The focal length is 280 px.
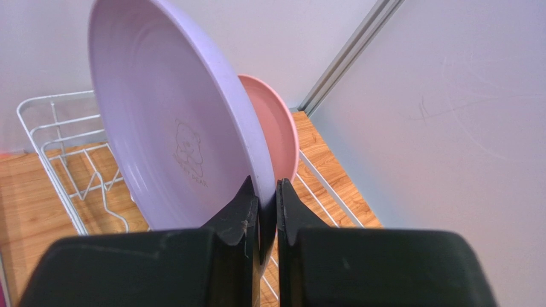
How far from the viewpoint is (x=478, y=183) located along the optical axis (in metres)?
0.478

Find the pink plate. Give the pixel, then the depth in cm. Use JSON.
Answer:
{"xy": [279, 131], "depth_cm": 37.6}

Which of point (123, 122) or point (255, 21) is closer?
point (123, 122)

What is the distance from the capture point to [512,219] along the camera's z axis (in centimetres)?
45.2

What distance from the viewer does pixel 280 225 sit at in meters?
0.084

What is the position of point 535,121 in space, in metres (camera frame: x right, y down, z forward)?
(0.401, -0.046, 0.410)

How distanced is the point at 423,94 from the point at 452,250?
56.9cm

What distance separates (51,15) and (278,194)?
31.2 centimetres

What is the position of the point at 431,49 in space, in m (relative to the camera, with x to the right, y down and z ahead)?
(0.294, -0.188, 0.495)

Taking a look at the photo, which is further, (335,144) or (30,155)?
(335,144)

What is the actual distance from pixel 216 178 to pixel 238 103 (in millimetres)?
90

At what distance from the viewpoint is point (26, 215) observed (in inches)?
12.84

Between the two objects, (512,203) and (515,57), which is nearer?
(515,57)

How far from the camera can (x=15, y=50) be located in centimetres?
28.1

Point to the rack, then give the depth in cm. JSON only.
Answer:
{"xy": [57, 127], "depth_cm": 35.3}

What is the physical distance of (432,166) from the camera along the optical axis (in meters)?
0.530

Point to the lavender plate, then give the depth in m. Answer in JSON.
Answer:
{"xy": [166, 127], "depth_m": 0.203}

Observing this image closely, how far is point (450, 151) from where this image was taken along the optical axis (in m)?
0.502

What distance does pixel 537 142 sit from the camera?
0.413 metres

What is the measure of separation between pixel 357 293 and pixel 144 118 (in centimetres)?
21.8
